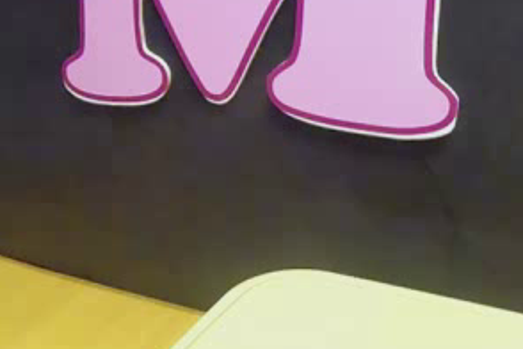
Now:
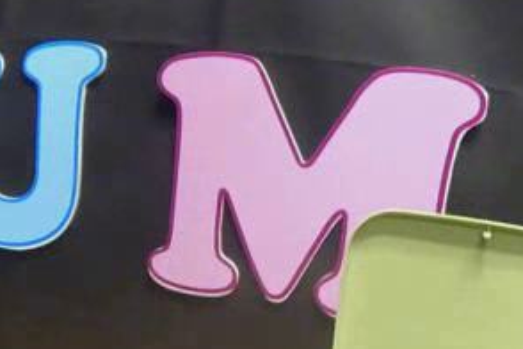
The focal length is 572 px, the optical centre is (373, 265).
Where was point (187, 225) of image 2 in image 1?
[101, 21]
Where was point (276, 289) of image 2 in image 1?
[218, 87]
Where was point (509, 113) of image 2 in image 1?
out of view
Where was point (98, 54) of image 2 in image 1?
out of view
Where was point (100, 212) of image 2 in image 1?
[10, 29]
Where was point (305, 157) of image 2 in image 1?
out of view
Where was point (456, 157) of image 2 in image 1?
out of view
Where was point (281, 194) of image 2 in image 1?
out of view
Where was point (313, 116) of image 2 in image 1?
out of view
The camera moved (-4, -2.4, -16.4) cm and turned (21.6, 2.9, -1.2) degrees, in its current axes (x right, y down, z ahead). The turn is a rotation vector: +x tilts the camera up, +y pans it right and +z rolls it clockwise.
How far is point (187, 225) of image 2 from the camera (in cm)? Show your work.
In image 1: (101, 21)
Lens distortion: too large to triangulate
Estimated depth ≈ 62.1 cm
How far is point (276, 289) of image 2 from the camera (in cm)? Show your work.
In image 1: (218, 87)
Lens distortion: too large to triangulate
Estimated depth ≈ 62.8 cm
